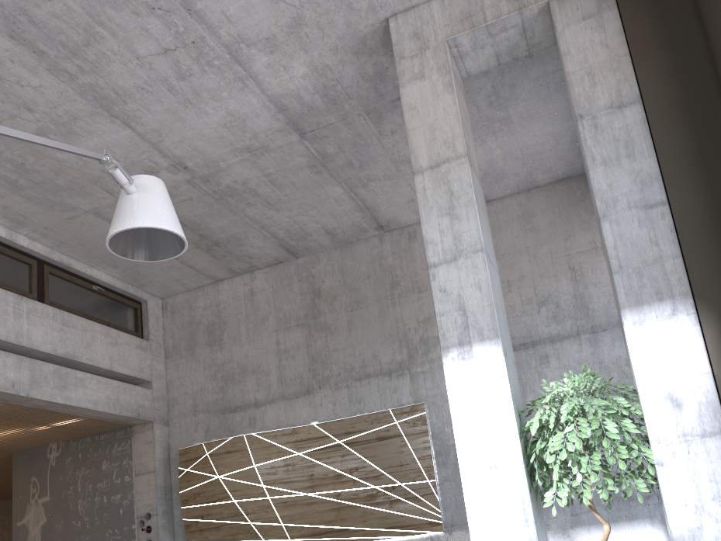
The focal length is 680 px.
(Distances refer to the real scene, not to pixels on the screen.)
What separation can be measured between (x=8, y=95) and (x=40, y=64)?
1.60ft

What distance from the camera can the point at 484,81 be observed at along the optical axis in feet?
21.1

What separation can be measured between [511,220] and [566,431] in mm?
4638

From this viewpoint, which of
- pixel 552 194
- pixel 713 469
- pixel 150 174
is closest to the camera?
pixel 713 469

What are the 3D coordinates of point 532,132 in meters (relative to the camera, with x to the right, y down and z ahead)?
(1.76, -1.38, 7.27)

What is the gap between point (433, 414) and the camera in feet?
25.8

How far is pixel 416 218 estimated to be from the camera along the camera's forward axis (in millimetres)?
8677

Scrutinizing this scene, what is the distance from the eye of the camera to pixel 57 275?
827cm

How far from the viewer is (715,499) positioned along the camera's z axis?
3.64m

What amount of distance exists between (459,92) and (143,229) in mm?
2718

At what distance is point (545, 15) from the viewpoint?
5230 mm

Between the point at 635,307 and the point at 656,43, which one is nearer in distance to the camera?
the point at 635,307

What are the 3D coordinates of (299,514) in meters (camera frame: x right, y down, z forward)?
(-0.75, 2.96, 7.95)

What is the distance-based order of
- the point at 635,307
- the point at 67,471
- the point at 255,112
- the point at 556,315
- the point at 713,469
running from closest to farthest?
the point at 713,469
the point at 635,307
the point at 255,112
the point at 556,315
the point at 67,471

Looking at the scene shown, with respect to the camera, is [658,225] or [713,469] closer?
[713,469]

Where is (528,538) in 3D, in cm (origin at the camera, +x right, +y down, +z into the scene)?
(102, 161, 392)

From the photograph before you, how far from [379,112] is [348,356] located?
10.4ft

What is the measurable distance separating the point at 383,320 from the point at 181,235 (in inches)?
192

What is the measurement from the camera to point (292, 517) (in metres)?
7.97

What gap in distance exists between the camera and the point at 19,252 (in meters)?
7.84

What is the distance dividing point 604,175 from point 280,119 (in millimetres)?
3164

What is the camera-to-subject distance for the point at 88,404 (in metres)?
7.93

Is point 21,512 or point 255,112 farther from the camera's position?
point 21,512
